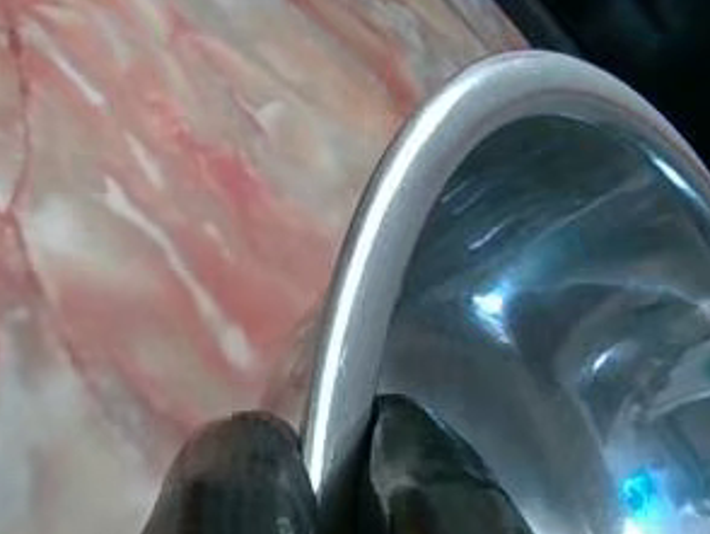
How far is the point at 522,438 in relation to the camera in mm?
192

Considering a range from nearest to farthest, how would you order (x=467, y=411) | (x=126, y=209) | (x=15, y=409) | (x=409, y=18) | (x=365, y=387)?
(x=365, y=387) < (x=467, y=411) < (x=15, y=409) < (x=126, y=209) < (x=409, y=18)

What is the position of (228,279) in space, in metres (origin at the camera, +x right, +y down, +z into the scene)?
(-0.042, 0.005, 0.326)

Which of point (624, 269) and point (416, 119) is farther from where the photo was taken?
point (624, 269)

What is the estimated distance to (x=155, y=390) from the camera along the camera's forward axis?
266 millimetres

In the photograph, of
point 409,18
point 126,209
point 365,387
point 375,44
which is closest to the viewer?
point 365,387

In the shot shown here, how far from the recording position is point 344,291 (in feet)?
0.32

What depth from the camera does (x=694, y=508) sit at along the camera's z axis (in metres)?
0.21

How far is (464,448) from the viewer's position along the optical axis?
0.09m

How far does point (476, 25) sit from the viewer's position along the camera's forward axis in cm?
81.0

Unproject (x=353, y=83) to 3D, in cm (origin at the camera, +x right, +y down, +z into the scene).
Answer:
(-0.2, -9.3, 52.3)

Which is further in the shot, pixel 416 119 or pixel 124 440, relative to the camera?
pixel 124 440

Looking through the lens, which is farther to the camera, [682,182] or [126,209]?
[126,209]

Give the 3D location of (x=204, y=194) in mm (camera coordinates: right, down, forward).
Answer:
(-53, -25, 346)

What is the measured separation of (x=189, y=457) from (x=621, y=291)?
0.13m

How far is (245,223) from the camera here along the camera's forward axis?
1.165 ft

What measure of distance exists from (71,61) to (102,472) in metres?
0.16

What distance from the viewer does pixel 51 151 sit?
0.29 m

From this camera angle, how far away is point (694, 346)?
20.5cm

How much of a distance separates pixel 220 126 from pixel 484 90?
267mm

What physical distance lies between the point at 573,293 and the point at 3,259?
0.482ft

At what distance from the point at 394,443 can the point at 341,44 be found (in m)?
0.48

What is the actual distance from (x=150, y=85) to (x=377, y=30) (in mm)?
269
